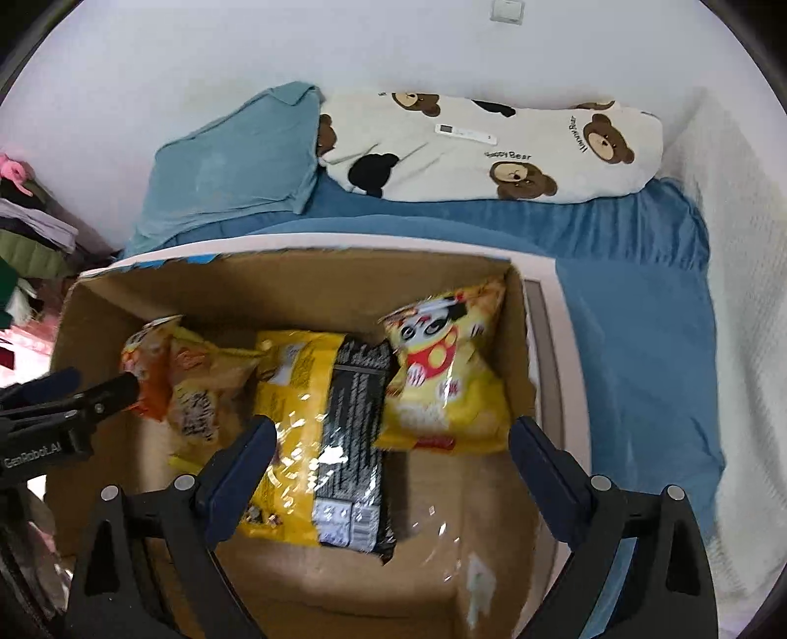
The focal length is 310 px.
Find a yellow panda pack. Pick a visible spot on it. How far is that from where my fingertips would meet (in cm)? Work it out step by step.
Where the fingertips would meet: pixel (394, 416), depth ≈ 12.9 cm
Yellow panda pack: pixel (446, 402), depth ≈ 14.1 cm
Ahead = object depth - fingertip depth = 14.1 - 12.9 = 1.2 cm
Right of the fingertips ≈ 2.5 cm
Down from the fingertips ≈ -0.3 cm
Total distance = √(ahead² + right² + down²) = √(1.2² + 2.5² + (-0.3)²) = 2.8 cm
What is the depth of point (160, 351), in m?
0.191
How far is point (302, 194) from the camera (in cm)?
70.1
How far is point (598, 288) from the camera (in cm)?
57.7
